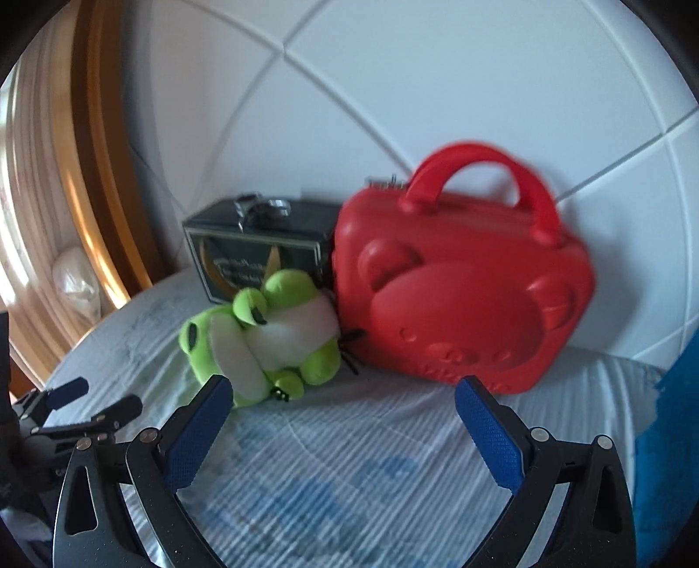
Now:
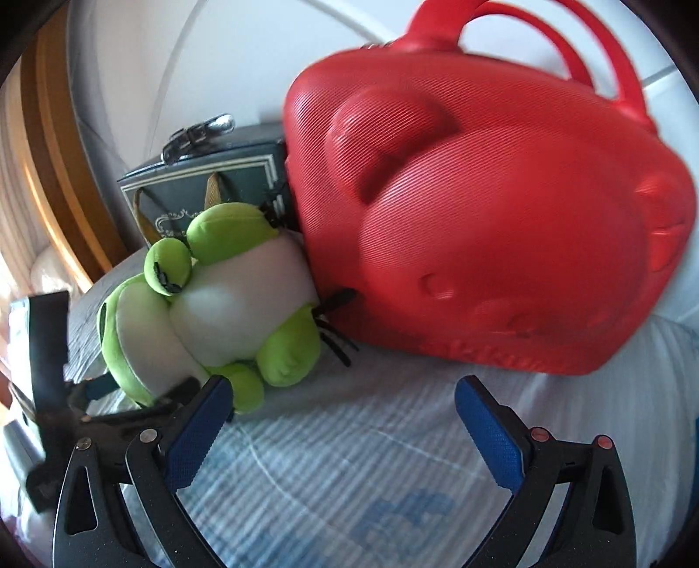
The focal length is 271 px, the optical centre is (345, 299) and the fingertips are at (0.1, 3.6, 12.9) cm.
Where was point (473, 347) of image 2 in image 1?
[433, 369]
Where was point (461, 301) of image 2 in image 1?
[423, 342]
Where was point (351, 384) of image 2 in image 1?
[355, 388]
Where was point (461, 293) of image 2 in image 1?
[422, 338]
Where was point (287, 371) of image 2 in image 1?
[321, 375]
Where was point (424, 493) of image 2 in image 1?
[399, 457]
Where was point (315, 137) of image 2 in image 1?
[354, 255]
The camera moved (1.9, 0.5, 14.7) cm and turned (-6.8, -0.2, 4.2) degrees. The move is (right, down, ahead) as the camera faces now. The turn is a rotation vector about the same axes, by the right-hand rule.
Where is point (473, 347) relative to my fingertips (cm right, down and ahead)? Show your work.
Same point in image 1: (433, 369)
Lens distortion: too large to triangulate
Depth by eye ≈ 20.2 cm
Right of the camera ≈ 10.5 cm
Down from the camera ≈ 3.9 cm
Offset = (right, down, depth) - fingertips = (10.5, 3.9, 20.2) - (0.1, 3.6, 12.9) = (10.4, 0.3, 7.3) cm
Between the fingers? no
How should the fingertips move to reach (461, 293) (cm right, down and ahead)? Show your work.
Same point in image 1: (422, 338)
Lens distortion: too large to triangulate
Depth by eye ≈ 17.0 cm
Right of the camera ≈ 7.8 cm
Down from the camera ≈ -0.4 cm
Offset = (right, down, depth) - fingertips = (7.8, -0.4, 17.0) - (0.1, 3.6, 12.9) = (7.7, -4.0, 4.1) cm
Between the fingers? no
